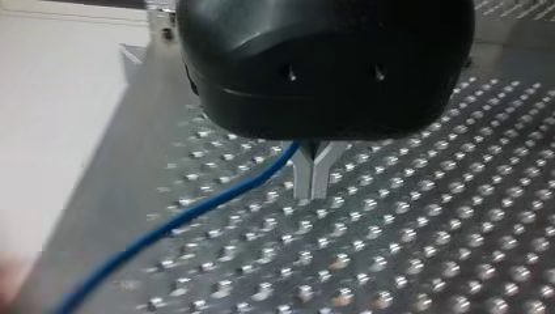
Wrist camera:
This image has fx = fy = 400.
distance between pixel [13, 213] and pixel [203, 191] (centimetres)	10
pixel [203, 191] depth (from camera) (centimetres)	24
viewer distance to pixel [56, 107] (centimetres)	29
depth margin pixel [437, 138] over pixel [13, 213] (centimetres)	7
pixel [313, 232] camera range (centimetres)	22
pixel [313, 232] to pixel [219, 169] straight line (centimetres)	7
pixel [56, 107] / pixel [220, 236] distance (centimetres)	17
